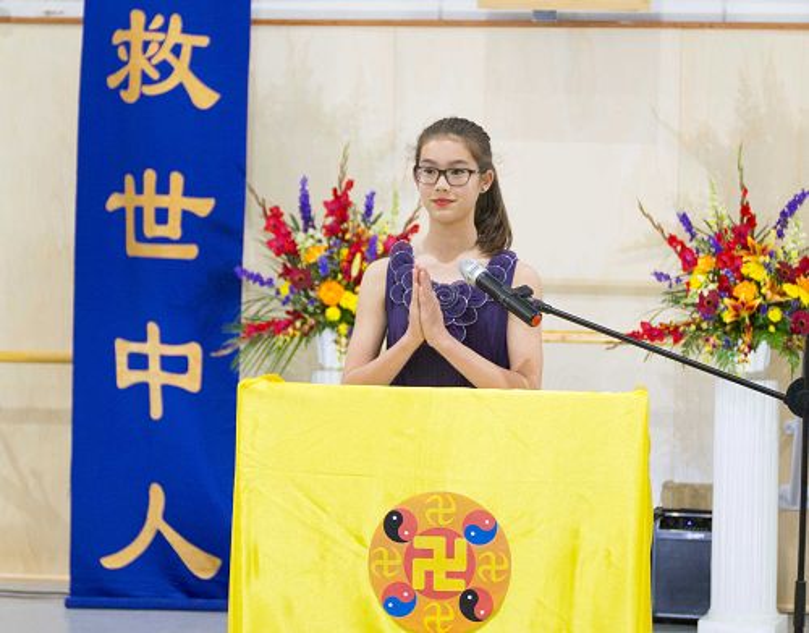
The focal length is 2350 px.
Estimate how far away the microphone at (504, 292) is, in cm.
364.0
